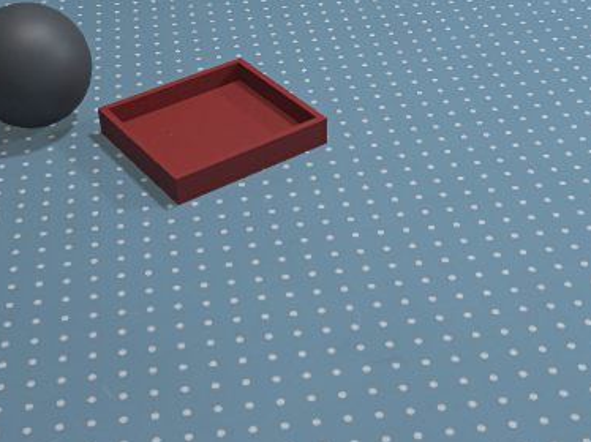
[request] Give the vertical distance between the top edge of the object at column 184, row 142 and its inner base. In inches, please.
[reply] 0.5
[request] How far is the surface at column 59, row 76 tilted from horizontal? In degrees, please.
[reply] 78
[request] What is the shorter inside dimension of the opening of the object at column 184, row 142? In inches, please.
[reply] 2.9
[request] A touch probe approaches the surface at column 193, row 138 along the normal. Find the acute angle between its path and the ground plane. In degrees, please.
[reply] 90
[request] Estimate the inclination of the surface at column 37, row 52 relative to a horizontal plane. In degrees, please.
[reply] 52
